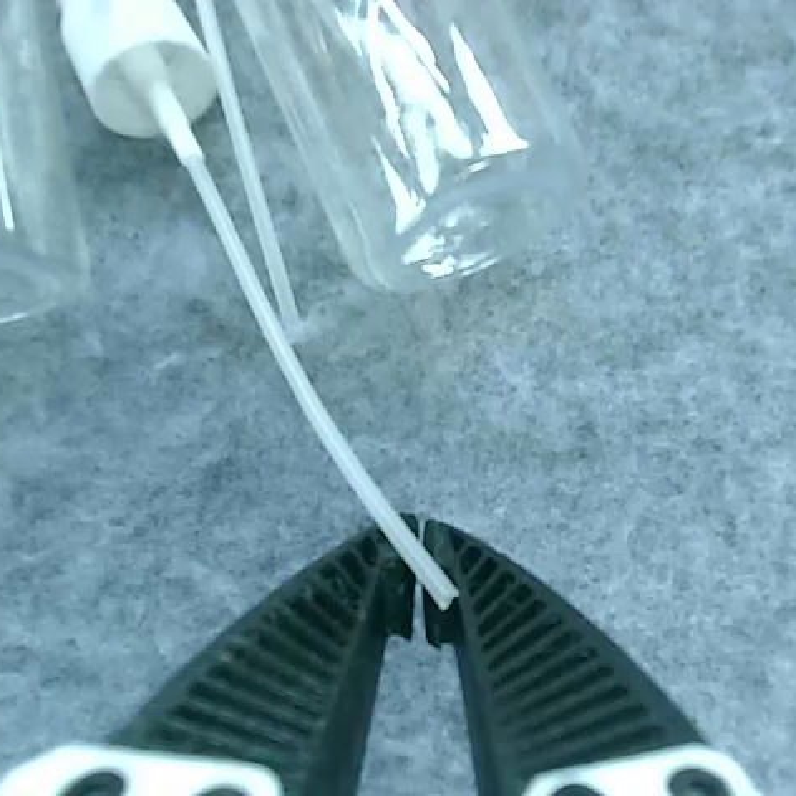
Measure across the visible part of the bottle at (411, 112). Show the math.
Actual span ≈ 4.9 cm
Endpoints: (304, 159), (530, 61)
Span in the image = √((530 − 304)² + (159 − 61)²) = 246 px
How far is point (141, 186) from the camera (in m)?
0.148
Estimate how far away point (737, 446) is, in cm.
13.6
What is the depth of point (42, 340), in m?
0.144
